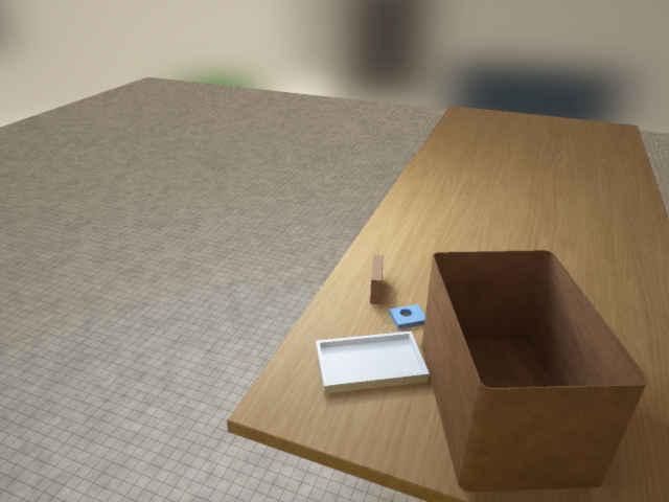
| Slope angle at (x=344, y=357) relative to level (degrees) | 0 |
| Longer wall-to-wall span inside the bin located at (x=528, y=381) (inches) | 12.1 |
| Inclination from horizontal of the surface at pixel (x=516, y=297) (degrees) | 90 |
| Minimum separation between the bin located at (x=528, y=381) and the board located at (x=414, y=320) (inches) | 1.9 |
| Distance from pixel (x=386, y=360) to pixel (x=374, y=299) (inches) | 6.8 |
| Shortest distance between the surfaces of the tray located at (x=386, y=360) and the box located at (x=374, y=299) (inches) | 4.5 |
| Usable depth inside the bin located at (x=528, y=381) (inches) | 7.9 |
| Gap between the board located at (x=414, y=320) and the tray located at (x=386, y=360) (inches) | 1.2 |
